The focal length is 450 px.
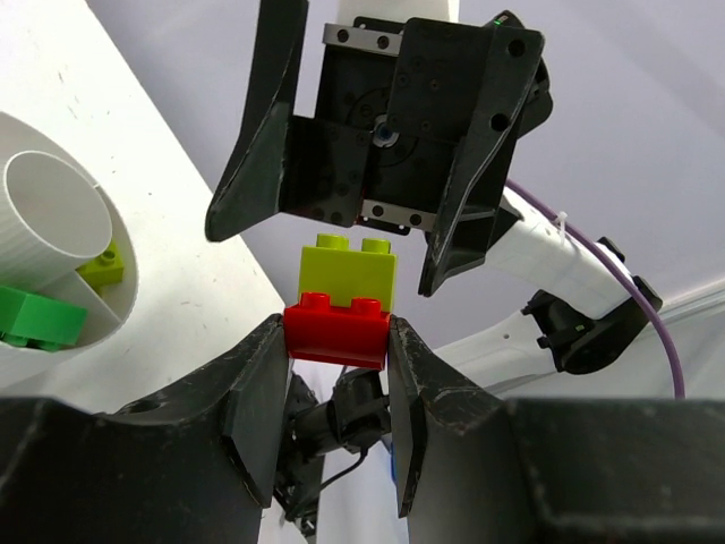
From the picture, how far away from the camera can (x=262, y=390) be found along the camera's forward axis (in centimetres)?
10.0

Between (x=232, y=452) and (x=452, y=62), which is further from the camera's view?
(x=452, y=62)

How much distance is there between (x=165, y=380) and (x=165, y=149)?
343 mm

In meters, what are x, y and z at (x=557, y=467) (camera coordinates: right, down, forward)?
(0.014, 0.013, 0.031)

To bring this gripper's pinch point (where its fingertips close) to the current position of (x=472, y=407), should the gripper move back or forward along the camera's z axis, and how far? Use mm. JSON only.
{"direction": "back", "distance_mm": 76}

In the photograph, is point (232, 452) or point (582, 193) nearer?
point (232, 452)

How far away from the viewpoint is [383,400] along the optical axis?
0.520 m

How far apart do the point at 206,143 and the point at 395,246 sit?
1.173 ft

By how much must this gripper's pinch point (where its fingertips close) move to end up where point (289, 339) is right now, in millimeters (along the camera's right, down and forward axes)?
(-14, 2, -16)

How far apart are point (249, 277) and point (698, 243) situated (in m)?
0.764

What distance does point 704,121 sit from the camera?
681mm

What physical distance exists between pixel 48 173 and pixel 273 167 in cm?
14.1

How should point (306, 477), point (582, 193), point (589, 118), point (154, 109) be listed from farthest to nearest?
point (582, 193)
point (589, 118)
point (154, 109)
point (306, 477)

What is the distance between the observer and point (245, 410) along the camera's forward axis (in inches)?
3.33

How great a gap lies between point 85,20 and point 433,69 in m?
0.570

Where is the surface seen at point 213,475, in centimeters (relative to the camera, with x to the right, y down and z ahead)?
(-2.1, 3.0, 6.7)

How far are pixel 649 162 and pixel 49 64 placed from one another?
0.832 metres

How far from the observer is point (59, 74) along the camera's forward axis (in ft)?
1.531

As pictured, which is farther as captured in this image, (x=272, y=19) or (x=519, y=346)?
(x=519, y=346)

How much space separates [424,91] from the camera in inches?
8.05

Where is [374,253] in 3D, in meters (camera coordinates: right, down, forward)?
(0.007, -0.008, 0.147)

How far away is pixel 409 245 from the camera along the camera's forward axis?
78.5 cm

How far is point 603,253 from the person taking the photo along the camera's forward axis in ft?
1.342

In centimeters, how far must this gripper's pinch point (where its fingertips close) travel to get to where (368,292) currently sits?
1.6

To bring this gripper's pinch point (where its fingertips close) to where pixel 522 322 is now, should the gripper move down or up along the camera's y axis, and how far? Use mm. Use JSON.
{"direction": "down", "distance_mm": 35}

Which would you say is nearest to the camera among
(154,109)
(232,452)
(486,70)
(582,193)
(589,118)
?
(232,452)

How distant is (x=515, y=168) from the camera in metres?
0.713
